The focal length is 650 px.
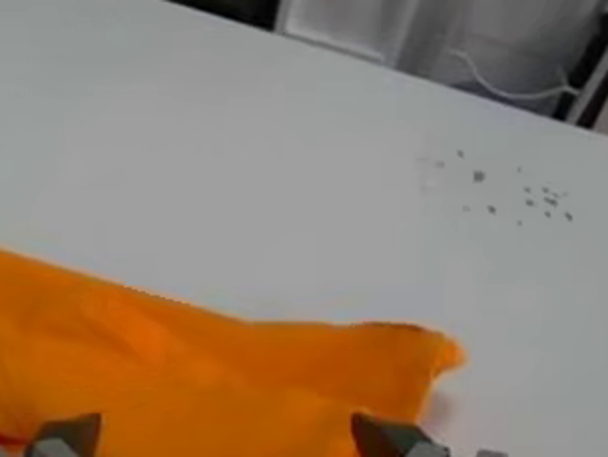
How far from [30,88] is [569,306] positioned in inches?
15.59

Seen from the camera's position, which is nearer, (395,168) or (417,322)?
(417,322)

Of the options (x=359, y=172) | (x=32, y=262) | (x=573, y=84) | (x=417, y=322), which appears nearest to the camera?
(x=32, y=262)

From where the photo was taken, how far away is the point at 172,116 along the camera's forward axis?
0.483 m

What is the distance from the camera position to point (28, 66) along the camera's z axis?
0.488m

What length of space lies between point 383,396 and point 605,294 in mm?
214

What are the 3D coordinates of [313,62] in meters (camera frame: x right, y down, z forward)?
(0.006, -0.152, 0.623)

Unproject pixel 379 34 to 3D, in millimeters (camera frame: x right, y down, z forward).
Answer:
(169, -451, 1614)

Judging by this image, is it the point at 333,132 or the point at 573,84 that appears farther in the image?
the point at 573,84

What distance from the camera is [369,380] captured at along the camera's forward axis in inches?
12.26

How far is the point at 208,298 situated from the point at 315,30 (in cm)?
136.6

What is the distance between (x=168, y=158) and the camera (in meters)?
0.440

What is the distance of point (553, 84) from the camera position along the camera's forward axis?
6.392ft

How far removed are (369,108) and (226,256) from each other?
25.0 cm

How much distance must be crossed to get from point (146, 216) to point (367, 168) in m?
0.182

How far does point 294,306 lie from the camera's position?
14.26 inches

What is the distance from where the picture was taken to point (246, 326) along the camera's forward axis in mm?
323

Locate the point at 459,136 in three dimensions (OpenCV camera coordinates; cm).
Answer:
(12.6, -7.5, 57.7)

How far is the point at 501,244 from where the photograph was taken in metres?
0.464

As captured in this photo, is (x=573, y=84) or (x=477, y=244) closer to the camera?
(x=477, y=244)

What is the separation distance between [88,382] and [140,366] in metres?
0.026

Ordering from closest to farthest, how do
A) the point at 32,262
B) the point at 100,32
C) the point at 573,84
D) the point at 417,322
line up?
the point at 32,262
the point at 417,322
the point at 100,32
the point at 573,84

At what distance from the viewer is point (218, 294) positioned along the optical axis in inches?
13.89
